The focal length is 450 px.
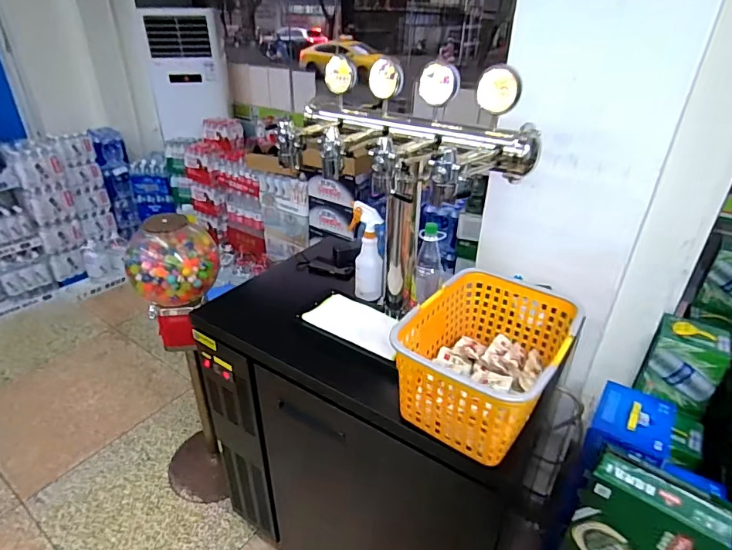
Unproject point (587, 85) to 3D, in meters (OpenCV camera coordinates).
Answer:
(0.536, -0.460, 1.081)

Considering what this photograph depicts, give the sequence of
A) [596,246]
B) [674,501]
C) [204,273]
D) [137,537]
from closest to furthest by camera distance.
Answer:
1. [674,501]
2. [596,246]
3. [204,273]
4. [137,537]

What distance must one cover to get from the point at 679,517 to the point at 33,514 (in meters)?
2.099

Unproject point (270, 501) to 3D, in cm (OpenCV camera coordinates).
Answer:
(-31.4, 74.5, 146.5)

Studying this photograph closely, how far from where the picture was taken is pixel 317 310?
3.930ft

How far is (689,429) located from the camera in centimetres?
147.4

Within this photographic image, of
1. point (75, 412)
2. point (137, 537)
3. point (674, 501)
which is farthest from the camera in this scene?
point (75, 412)

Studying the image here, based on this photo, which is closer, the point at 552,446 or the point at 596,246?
the point at 596,246

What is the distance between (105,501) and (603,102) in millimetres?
2157

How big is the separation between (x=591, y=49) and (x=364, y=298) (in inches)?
32.98

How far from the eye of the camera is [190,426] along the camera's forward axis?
2064mm

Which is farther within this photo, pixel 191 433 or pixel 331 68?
pixel 191 433

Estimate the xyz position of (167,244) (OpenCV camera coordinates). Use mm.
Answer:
(-631, -97, 1421)

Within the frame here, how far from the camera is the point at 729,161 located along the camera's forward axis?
4.120 feet

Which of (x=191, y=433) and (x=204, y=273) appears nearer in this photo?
(x=204, y=273)

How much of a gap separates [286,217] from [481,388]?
203.2 cm

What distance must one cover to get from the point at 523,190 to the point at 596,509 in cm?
83.0

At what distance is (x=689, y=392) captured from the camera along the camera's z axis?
150.1 centimetres

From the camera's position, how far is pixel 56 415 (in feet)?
6.739

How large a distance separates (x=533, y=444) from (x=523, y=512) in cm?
33.9

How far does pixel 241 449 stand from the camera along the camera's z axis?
1.406 meters

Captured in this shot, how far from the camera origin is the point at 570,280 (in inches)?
49.67

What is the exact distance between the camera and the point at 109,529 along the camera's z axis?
165.4 cm
